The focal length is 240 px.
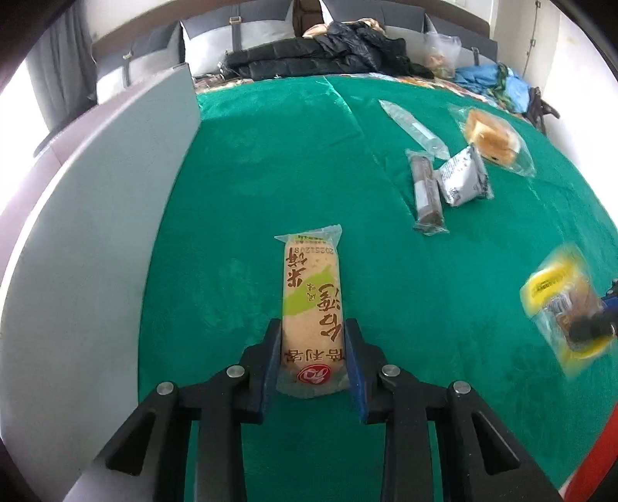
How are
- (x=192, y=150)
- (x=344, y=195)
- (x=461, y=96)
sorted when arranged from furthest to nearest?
(x=461, y=96) → (x=192, y=150) → (x=344, y=195)

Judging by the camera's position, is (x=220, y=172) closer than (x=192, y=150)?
Yes

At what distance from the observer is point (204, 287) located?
0.140 metres

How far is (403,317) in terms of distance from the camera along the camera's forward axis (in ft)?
0.422

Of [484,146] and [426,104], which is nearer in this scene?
[484,146]

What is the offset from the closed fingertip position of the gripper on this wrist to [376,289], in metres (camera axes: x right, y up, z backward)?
(0.039, 0.020, -0.008)

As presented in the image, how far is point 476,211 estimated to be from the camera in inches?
6.93

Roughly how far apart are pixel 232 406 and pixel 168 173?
0.696 ft

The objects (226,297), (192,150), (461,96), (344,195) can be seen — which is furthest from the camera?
(461,96)

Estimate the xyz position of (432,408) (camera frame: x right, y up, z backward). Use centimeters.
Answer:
(4.1, -4.8, -6.2)

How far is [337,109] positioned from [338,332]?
0.299m

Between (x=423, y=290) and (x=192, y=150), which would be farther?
(x=192, y=150)

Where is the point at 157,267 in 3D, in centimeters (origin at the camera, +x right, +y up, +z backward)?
(-11.3, -0.1, -14.8)

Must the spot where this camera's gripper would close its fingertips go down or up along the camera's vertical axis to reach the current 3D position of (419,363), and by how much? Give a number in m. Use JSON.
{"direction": "down", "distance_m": 0.020}

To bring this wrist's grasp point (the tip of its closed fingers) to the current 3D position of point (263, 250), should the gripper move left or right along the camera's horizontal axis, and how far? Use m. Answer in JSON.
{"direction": "left", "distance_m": 0.032}

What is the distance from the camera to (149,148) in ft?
0.478

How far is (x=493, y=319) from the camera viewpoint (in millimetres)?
124

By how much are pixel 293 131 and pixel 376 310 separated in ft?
0.711

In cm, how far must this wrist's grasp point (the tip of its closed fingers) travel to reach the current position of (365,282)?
4.2

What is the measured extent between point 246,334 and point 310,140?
0.661ft

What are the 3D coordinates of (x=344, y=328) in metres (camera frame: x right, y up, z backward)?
(0.016, -0.030, -0.110)

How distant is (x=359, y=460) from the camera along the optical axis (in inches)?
3.46

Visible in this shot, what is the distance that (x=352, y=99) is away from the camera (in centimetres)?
30.0

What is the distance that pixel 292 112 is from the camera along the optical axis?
270 millimetres

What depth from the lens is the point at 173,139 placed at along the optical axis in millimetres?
190

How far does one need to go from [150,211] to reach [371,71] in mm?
918

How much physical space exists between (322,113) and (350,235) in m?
0.211
